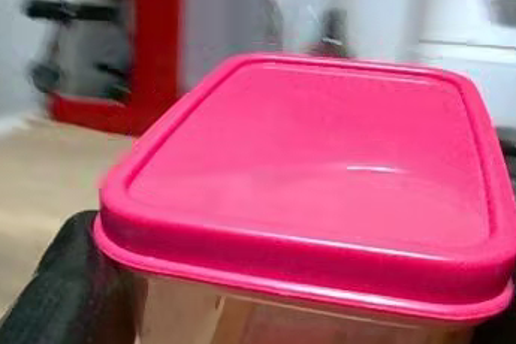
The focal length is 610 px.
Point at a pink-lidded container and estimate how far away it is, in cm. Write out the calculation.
Location: (313, 220)
Opposite edges: (101, 247), (476, 322)
Apparent size = sqrt((476 - 101)**2 + (322 - 247)**2) = 382 px
Real size ~ 4.8 cm
Depth = focal length * real size / apparent size = 610 * 4.8 / 382 = 7.7 cm
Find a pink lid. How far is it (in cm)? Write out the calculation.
Location: (326, 181)
Opposite edges: (131, 152), (515, 205)
Apparent size = sqrt((515 - 131)**2 + (205 - 152)**2) = 388 px
Real size ~ 5.8 cm
Depth = focal length * real size / apparent size = 610 * 5.8 / 388 = 9.1 cm
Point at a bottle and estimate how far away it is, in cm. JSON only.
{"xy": [332, 44], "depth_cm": 77.6}
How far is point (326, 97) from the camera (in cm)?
12.6
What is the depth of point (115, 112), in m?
0.750
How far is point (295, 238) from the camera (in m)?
0.073
